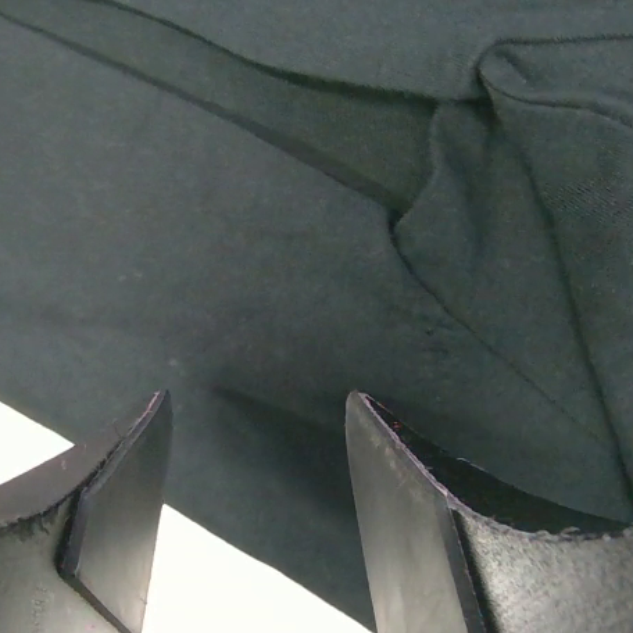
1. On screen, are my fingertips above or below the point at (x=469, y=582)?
above
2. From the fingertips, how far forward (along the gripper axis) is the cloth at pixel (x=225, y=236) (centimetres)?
3.9
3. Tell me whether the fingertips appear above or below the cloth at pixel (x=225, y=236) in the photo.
below
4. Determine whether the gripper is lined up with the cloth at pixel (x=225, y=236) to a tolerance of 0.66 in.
nope
